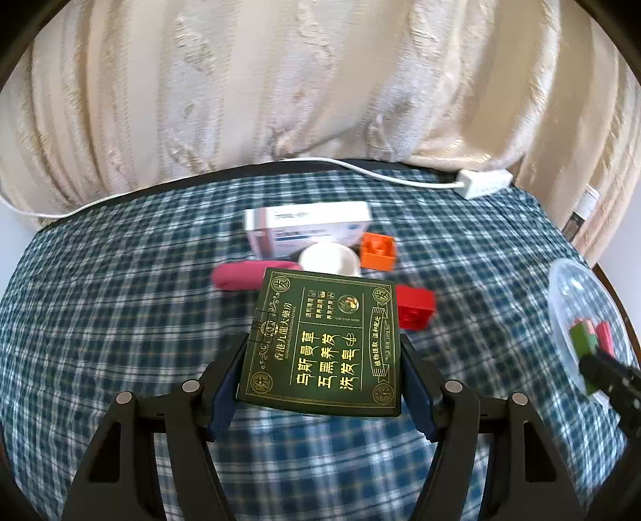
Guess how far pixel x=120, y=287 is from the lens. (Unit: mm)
207 millimetres
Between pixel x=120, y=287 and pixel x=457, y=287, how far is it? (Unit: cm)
36.4 centimetres
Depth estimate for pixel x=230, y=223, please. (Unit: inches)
10.9 inches
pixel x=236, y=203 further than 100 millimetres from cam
yes
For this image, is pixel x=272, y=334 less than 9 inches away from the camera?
yes
